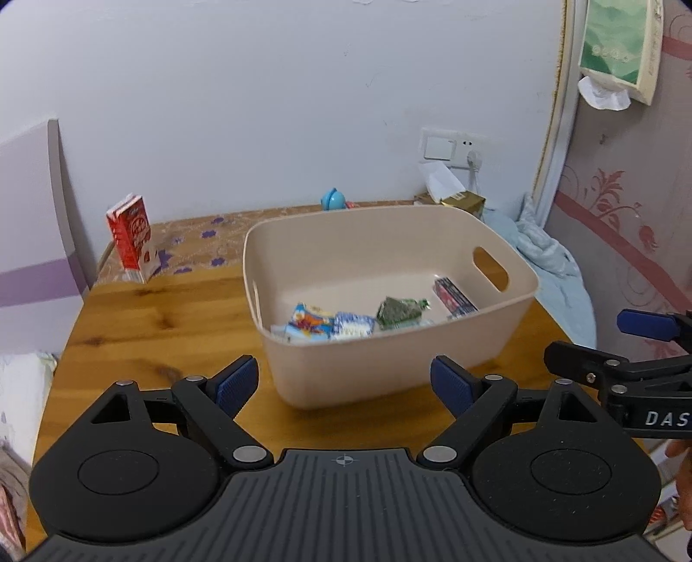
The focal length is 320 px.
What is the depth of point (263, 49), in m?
0.461
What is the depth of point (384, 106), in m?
0.585
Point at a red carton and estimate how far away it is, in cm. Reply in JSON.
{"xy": [128, 221], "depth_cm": 39.1}
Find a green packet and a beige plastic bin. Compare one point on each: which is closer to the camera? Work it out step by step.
Green packet: at (395, 311), depth ≈ 39.4 cm
Beige plastic bin: at (335, 260), depth ≈ 43.7 cm
Comparison: 39.4 < 43.7
Answer: green packet
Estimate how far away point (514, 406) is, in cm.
8.5
